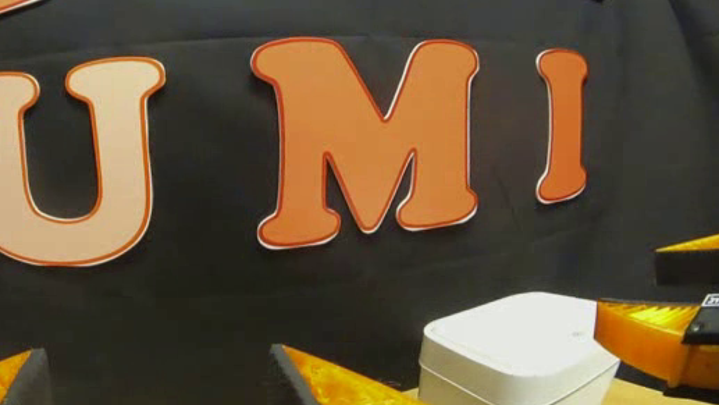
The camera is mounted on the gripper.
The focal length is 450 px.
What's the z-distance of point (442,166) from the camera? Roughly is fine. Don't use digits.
Sixty-eight centimetres
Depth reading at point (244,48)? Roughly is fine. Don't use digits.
Fifty-four centimetres
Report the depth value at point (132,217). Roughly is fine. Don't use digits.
Fifty-two centimetres
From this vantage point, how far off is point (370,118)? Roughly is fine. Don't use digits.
Sixty-three centimetres
